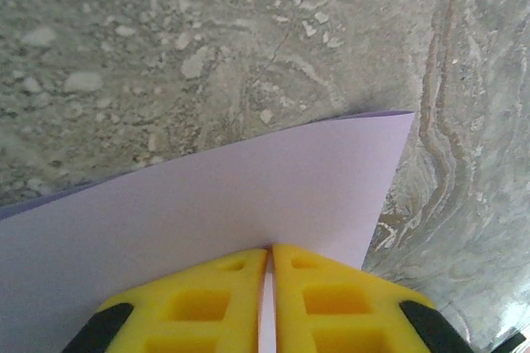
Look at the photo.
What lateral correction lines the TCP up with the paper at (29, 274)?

With respect to the gripper tips, the lateral displacement of the paper at (29, 274) is 3.7 cm to the left.

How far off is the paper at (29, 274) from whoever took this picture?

From where the picture was taken, the paper at (29, 274) is about 5.9 cm away.

